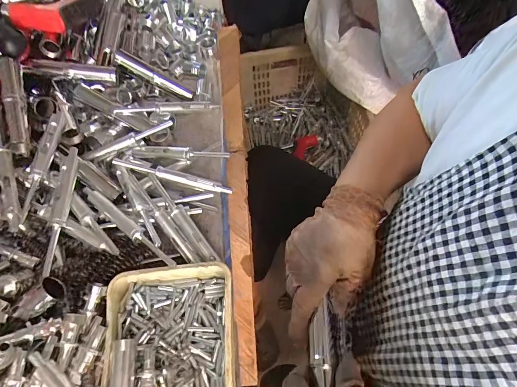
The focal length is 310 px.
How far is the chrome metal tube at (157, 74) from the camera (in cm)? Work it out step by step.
Opposite edges: (114, 54), (193, 96)
Physical size ~ 14.3 cm
Size in pixels = sqrt((193 - 114)**2 + (96 - 54)**2) = 89 px
Depth = focal length * physical size / size in pixels = 310 * 14.3 / 89 = 49.8 cm
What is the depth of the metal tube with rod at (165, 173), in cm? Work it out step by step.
Opposite edges: (113, 160), (231, 193)
Physical size ~ 16.5 cm
Size in pixels = sqrt((231 - 113)**2 + (193 - 160)**2) = 123 px
Depth = focal length * physical size / size in pixels = 310 * 16.5 / 123 = 41.6 cm
